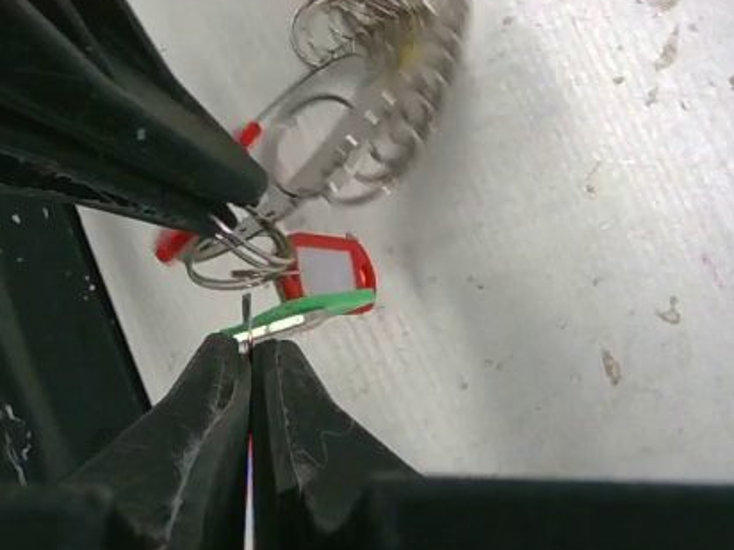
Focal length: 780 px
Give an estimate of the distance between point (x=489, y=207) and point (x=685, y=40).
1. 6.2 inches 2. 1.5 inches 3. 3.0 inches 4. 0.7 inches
3. 3.0 inches
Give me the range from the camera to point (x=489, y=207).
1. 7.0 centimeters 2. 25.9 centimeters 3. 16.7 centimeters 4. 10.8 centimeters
2. 25.9 centimeters
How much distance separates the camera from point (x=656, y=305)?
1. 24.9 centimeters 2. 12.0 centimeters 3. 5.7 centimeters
1. 24.9 centimeters
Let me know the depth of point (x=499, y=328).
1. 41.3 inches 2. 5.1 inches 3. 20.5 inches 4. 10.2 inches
4. 10.2 inches
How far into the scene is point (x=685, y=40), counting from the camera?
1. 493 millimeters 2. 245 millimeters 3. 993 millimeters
2. 245 millimeters
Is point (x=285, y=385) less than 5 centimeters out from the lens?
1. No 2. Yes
1. No
